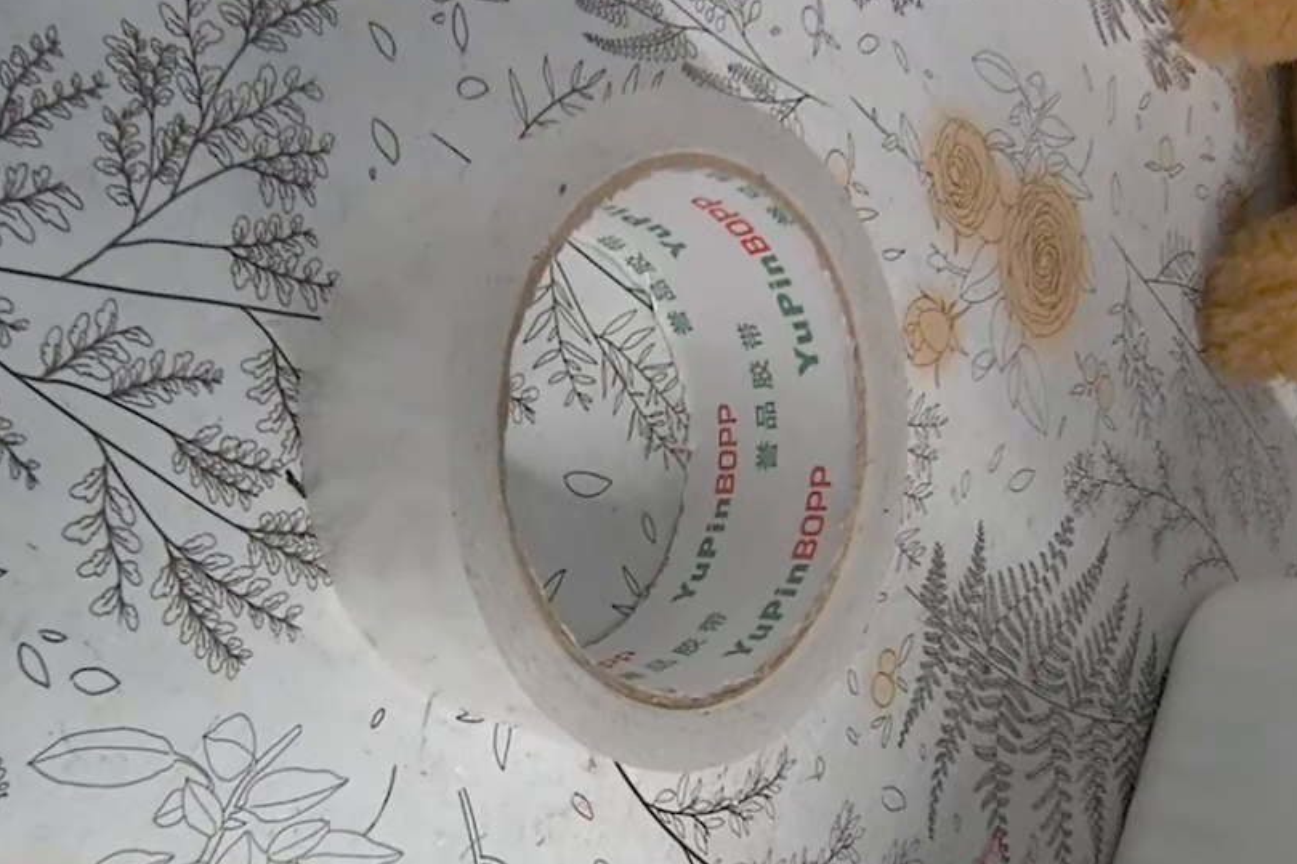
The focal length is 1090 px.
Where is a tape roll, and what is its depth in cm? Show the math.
Pixel: (417, 459)
Edges: (520, 717), (714, 98)
Span in pixels = sqrt((714 - 520)**2 + (717 - 98)**2) = 649 px
Real span ~ 9.2 cm
Depth = focal length * real span / span in pixels = 1090 * 9.2 / 649 = 15.5 cm
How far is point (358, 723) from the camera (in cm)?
18.6
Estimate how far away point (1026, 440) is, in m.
0.299
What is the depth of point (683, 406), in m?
0.225
